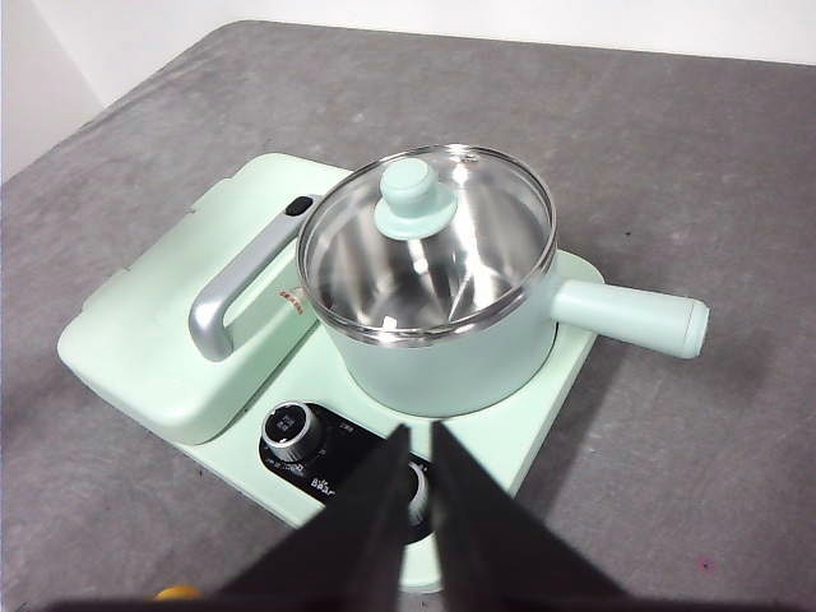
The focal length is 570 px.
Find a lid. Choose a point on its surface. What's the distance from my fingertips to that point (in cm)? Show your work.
Where the fingertips would meet: pixel (422, 442), depth: about 12.3 cm
Lid: pixel (431, 242), depth: about 32.1 cm
Forward = object depth - fingertip depth = 32.1 - 12.3 = 19.8 cm
Right of the fingertips: about 0.6 cm
Down from the fingertips: about -6.4 cm
Straight-line distance = sqrt(forward^2 + right^2 + down^2) = sqrt(19.8^2 + 0.6^2 + (-6.4)^2) = 20.8 cm
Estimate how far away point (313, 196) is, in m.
0.420
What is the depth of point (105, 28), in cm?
115.8
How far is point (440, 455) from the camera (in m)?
0.104
